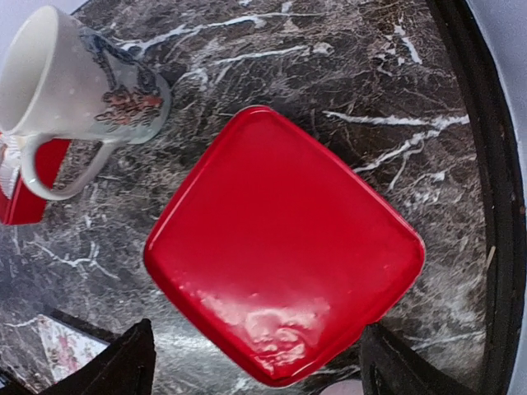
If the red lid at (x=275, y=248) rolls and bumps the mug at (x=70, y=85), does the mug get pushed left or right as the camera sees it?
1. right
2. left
2.
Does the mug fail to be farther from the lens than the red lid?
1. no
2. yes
2.
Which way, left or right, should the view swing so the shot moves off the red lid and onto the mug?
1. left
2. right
1.
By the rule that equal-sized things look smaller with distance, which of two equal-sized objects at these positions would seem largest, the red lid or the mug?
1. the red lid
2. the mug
2.
